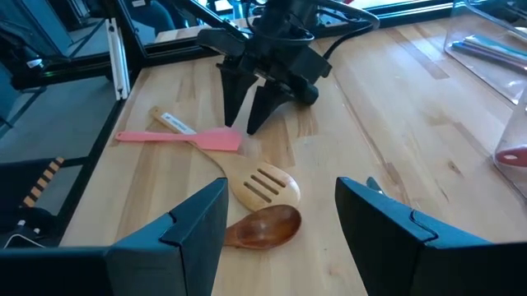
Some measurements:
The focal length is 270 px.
The pink spatula located at (220, 139) is at a depth of 35.8cm.
The side offset from the fingertips to the pink spatula located at (220, 139) works out to 6.8cm left.
Seen from the wrist camera, the slotted spatula located at (264, 187) is offset from the fingertips by 0.9cm left.
The distance between the lens and the slotted spatula located at (264, 187) is 30.2cm.
